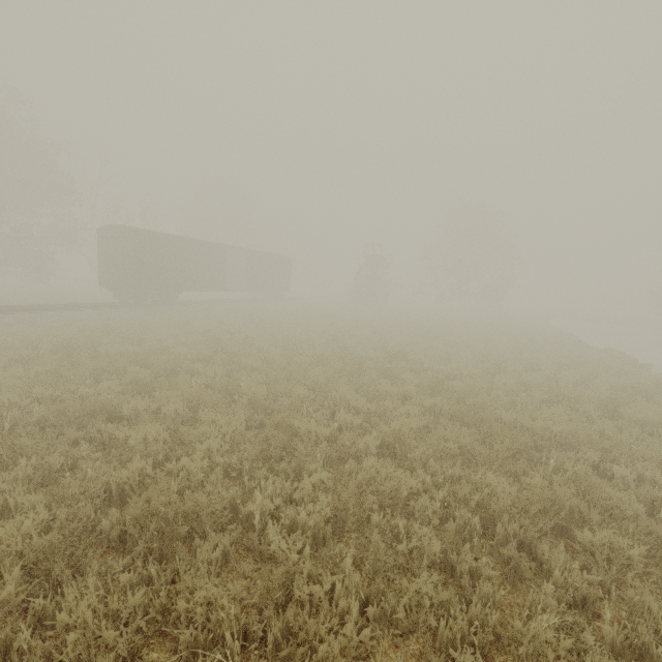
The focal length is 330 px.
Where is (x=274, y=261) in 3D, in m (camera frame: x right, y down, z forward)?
(-5.68, -7.03, 33.34)

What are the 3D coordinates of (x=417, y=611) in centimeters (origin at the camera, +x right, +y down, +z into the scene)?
(83, 270, 318)

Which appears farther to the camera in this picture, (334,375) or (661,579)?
(334,375)

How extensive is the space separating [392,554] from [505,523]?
145 cm

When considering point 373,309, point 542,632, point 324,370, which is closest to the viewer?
point 542,632

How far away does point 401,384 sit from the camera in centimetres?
967

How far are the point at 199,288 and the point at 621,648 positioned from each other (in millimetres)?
25640

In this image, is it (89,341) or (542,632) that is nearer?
(542,632)

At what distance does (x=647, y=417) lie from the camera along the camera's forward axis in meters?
7.30

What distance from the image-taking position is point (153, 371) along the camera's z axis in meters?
9.47

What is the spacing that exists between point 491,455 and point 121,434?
594 cm

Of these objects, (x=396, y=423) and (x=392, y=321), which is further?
(x=392, y=321)

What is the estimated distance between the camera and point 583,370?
37.7ft

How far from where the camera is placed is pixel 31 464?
4.66m

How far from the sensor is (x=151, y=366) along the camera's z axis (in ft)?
31.7

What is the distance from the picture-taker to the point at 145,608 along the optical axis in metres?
2.79

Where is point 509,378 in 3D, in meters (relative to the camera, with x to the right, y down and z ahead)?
(5.37, 1.42, 9.95)

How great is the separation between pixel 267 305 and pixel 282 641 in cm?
2989

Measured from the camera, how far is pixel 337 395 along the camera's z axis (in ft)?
24.5

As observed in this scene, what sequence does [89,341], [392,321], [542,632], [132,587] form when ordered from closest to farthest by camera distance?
[542,632] → [132,587] → [89,341] → [392,321]

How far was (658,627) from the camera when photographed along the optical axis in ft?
9.26

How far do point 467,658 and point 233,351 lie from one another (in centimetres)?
1041

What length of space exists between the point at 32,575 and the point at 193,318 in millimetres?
18094
